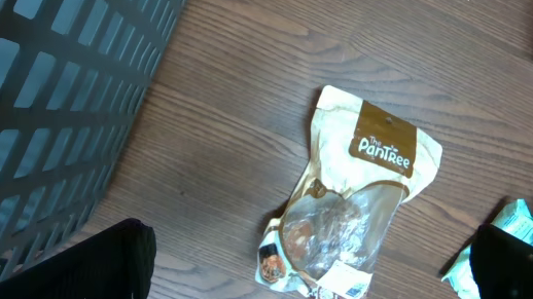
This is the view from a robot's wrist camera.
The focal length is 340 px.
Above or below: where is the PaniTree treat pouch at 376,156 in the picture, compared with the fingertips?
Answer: In the picture, the PaniTree treat pouch at 376,156 is above the fingertips.
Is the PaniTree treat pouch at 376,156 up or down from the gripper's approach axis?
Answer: In the gripper's frame, pointing straight at the PaniTree treat pouch at 376,156 requires the gripper to move down.
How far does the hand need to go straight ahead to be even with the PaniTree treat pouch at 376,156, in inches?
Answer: In the pointing direction, the distance still to close between the jaws and the PaniTree treat pouch at 376,156 is 8.3 in.
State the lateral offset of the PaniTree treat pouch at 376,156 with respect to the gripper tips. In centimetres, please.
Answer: I need to move sideways to line up with the PaniTree treat pouch at 376,156, and the move is 6.5 cm to the right.
